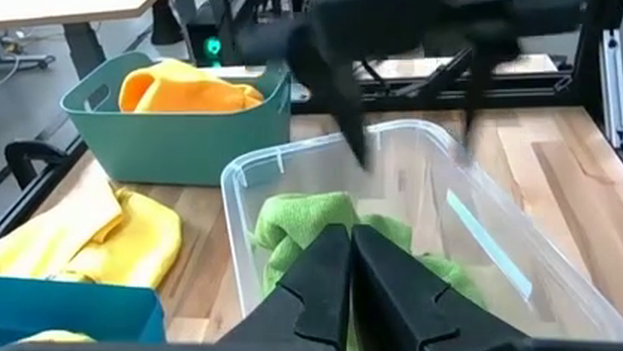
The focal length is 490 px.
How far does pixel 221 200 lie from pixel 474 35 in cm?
42.2

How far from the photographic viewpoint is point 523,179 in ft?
1.90

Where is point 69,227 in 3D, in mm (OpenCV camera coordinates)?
(-277, 60, 550)

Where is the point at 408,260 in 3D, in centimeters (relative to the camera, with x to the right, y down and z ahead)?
(1.7, 1.5, 8.5)

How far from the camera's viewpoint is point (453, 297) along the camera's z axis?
71mm

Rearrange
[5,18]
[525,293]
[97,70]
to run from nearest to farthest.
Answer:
1. [525,293]
2. [97,70]
3. [5,18]

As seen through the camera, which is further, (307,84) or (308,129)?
(308,129)

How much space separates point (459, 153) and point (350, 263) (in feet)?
1.05

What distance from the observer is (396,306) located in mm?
69

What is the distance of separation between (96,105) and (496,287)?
1.837 ft

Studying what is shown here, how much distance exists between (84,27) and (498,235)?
1.78 meters

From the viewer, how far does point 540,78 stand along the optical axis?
723 millimetres

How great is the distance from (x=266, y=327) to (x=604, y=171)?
62.7 centimetres

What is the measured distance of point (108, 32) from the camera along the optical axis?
12.313 ft

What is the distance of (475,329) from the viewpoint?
0.206 feet

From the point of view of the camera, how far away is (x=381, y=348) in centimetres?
7.8

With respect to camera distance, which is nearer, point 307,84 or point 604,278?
point 307,84

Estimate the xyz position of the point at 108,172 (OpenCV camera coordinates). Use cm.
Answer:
(-27.0, -0.4, 64.1)

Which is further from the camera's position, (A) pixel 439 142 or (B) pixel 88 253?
(B) pixel 88 253

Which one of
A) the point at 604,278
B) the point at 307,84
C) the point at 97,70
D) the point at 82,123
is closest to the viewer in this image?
the point at 307,84

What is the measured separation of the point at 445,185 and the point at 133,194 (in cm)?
37.3

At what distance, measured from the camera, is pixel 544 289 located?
0.29 metres

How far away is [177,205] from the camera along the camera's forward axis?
1.980ft
